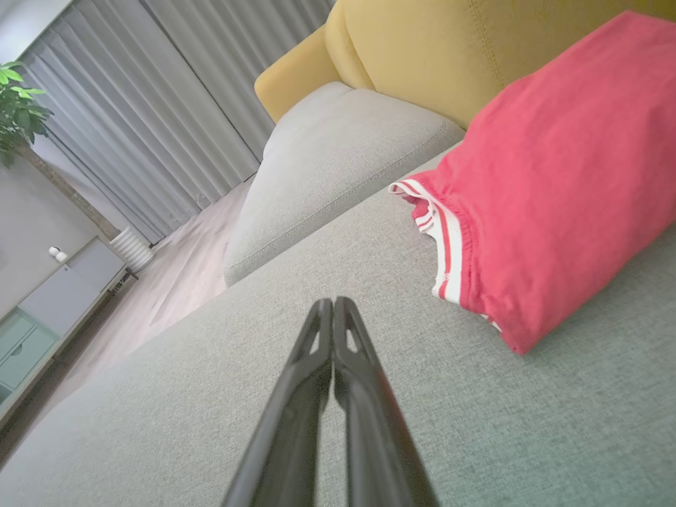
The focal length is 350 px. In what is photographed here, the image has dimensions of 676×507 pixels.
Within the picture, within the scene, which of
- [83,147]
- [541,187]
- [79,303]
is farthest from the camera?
[83,147]

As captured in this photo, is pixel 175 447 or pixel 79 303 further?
pixel 79 303

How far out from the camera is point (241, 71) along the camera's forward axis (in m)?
3.462

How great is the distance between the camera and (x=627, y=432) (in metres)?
0.130

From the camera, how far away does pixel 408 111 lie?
77.6 cm

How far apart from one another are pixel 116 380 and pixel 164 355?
0.111 meters

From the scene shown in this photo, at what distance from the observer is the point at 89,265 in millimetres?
2683

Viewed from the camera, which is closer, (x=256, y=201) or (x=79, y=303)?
(x=256, y=201)

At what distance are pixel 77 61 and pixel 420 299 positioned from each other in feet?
14.151

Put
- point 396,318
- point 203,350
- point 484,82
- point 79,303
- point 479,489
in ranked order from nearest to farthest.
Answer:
point 479,489 → point 396,318 → point 203,350 → point 484,82 → point 79,303

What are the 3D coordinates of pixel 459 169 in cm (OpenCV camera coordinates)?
(8.9, -6.2, 26.3)

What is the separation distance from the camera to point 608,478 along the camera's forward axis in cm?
12.2

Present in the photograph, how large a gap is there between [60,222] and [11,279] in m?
0.828

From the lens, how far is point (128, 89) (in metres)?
3.397

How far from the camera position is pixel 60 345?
6.987ft

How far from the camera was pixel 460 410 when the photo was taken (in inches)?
6.63

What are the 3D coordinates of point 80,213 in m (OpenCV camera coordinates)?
(-2.527, -0.400, 3.344)

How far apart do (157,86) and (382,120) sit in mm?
3473

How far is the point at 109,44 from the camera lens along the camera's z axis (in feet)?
10.581

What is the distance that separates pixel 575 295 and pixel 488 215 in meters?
0.067

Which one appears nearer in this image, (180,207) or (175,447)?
(175,447)

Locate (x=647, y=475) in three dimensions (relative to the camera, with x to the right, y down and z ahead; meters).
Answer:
(0.113, 0.081, 0.117)

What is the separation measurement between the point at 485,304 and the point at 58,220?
3908mm
